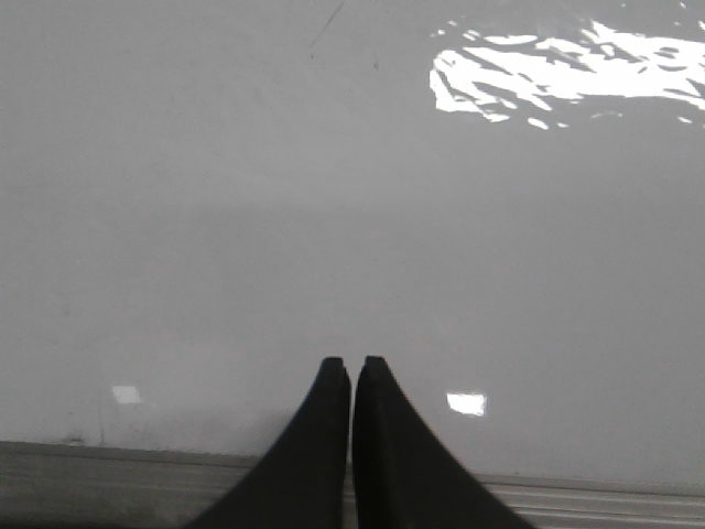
Operator: Could you tell me how far to the left or right the board at 332,220 is from the fingers? [centimeters]
Robot: left by 0.5 centimetres
Operator: how far ahead along the gripper direction is the board at 332,220
[centimeters]
Robot: 5.3 centimetres
Operator: wrist cam says up or down from the gripper's centerline for the board at 332,220?
Robot: up
